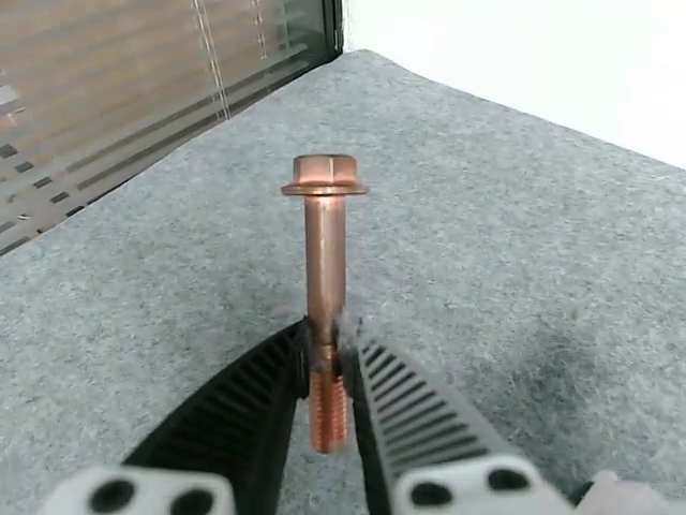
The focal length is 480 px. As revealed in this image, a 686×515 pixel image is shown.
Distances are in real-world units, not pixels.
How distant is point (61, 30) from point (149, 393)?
33.2 centimetres

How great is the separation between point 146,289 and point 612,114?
464 millimetres

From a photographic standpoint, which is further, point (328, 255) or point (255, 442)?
point (328, 255)

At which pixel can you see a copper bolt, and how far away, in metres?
(325,258), 0.123 metres

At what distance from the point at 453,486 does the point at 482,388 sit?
0.273m

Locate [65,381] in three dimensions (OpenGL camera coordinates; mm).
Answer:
(-200, -89, -351)

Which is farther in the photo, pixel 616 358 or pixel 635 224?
pixel 635 224

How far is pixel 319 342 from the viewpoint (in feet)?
0.425

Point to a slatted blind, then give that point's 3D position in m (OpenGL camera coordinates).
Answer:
(129, 86), at (-0.219, 0.176, -0.499)

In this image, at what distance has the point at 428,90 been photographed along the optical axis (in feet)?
1.895

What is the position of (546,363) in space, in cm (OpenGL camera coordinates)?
(14.1, -7.3, -33.7)

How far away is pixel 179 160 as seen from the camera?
0.517m

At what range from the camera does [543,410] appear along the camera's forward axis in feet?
1.036

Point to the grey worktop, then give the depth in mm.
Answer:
(515, 248), 408 mm

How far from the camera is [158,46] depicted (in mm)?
504

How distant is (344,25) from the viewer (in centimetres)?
63.6

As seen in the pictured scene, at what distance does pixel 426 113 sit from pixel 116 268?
0.360 metres

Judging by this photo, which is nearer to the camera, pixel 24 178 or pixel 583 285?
pixel 583 285

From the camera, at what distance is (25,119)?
0.444 m

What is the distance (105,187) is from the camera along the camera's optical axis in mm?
511
